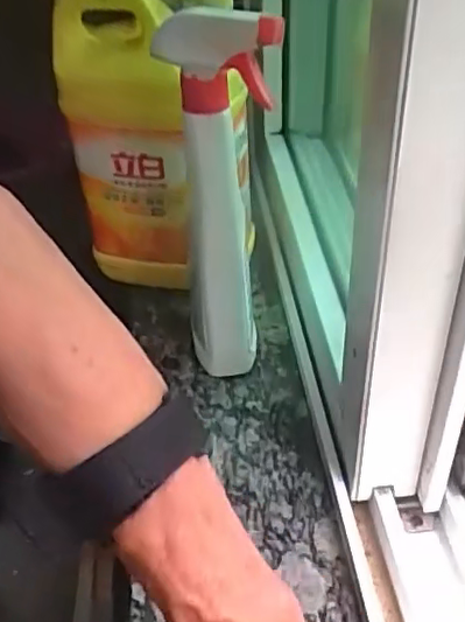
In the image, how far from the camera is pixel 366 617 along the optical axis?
399 mm

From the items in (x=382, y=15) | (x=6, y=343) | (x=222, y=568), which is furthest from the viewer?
(x=382, y=15)

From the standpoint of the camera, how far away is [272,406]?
53.6 cm

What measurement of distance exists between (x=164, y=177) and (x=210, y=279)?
0.089 m

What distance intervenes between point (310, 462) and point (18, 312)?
0.985 ft

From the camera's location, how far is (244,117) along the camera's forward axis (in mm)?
561

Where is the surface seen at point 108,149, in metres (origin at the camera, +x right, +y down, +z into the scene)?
(-0.097, -0.125, 0.567)

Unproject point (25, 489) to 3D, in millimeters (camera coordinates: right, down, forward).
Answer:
(-248, 213, 825)

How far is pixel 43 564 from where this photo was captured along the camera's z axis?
791mm

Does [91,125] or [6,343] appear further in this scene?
[91,125]

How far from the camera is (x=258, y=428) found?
51.8 centimetres

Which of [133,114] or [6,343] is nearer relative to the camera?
[6,343]

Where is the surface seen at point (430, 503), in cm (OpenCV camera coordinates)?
(12.6, 12.2, 43.6)

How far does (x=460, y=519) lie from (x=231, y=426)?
6.93 inches

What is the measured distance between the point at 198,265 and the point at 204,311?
38 mm

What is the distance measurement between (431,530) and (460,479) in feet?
0.131

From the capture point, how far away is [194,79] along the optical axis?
0.450 meters

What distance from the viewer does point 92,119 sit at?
56.2cm

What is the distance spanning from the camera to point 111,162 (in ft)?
1.879

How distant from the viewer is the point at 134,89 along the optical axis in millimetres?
542

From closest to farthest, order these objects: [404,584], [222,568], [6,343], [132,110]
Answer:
[6,343], [222,568], [404,584], [132,110]

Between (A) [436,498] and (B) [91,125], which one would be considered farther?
(B) [91,125]

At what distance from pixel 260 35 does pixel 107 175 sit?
0.199m
